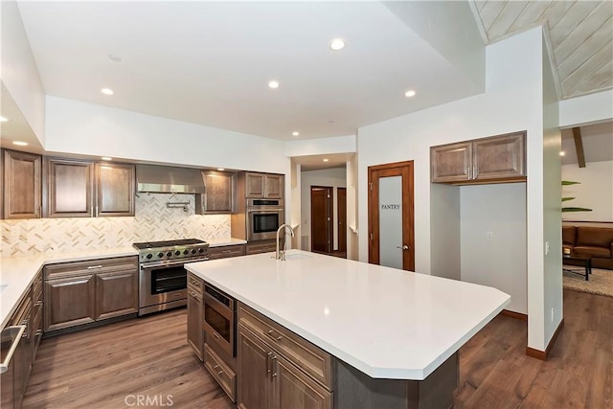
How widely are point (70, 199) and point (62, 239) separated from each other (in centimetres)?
60

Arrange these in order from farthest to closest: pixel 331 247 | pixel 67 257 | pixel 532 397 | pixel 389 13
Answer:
pixel 331 247
pixel 67 257
pixel 532 397
pixel 389 13

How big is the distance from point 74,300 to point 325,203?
6.34 m

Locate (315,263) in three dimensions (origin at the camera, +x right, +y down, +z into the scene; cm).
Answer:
(9, 57, 271)

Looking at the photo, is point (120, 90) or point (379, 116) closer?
point (120, 90)

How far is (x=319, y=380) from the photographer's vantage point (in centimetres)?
129

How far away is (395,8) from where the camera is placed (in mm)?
1854

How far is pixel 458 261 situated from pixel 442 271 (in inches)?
23.4

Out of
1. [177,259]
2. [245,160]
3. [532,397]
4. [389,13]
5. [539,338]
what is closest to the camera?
[389,13]

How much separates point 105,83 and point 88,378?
280cm

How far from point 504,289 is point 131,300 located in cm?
500

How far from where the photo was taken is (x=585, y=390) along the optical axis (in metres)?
2.32

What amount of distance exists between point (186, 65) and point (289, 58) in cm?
93

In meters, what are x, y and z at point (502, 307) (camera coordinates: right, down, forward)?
(1.12, 0.59, 1.60)

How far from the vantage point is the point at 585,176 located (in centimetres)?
739

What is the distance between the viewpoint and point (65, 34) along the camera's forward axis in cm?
206

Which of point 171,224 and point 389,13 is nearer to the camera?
point 389,13

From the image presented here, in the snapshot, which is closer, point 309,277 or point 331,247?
point 309,277

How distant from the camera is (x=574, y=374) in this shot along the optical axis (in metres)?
2.55

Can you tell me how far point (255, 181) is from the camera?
4.99 meters

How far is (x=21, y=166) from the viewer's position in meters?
3.09

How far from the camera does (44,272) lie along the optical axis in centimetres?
312

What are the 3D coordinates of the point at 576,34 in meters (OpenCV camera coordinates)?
(2.64, -1.67, 2.75)
